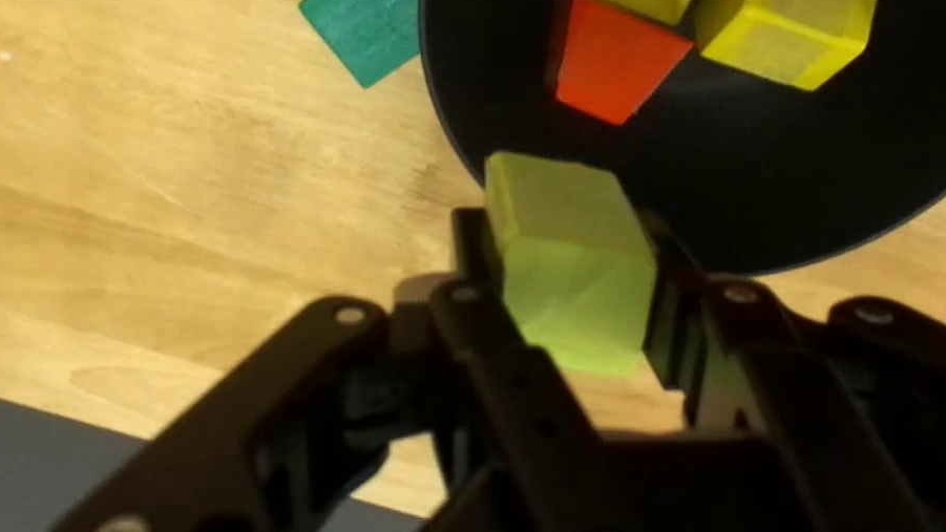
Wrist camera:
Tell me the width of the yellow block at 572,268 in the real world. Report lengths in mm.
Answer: roughly 29 millimeters
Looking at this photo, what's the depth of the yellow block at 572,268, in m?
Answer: Somewhere near 0.143 meters.
